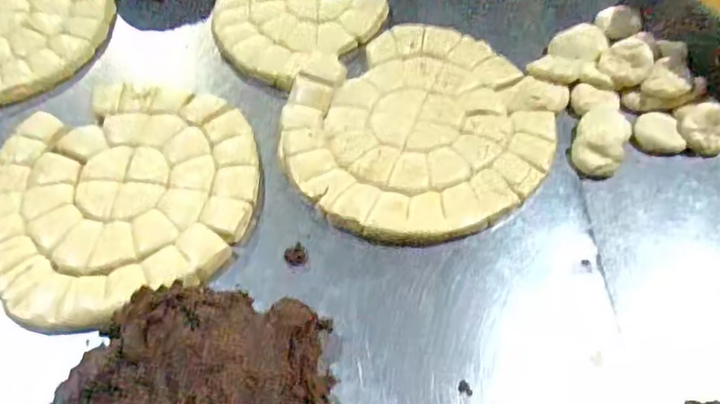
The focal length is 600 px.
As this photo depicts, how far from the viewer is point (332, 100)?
2.621 feet

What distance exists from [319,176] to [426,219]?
0.140 metres

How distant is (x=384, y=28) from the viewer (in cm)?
89.5

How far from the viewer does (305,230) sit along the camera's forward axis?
0.697 metres

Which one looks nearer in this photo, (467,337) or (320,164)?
(467,337)

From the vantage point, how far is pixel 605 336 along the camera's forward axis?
25.09 inches

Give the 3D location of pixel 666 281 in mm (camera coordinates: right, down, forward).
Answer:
(346, 90, 678)

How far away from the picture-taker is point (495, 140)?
75.2cm

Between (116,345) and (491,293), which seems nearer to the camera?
(116,345)

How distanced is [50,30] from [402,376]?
2.338 ft

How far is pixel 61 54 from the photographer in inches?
34.03

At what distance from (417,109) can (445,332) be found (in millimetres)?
304

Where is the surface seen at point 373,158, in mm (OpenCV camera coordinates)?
(17, -54, 734)

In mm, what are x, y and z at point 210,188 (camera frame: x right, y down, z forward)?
(-182, -17, 730)

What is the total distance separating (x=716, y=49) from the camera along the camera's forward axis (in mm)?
830

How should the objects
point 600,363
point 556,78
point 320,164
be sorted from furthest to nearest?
point 556,78, point 320,164, point 600,363

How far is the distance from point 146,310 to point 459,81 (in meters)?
0.494

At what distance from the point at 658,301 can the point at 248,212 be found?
1.558 ft

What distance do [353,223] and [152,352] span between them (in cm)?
25.9

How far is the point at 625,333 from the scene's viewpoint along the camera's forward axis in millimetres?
641

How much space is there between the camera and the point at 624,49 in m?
0.801

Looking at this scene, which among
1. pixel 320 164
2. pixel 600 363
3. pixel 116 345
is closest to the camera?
pixel 116 345

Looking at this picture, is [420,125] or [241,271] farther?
[420,125]
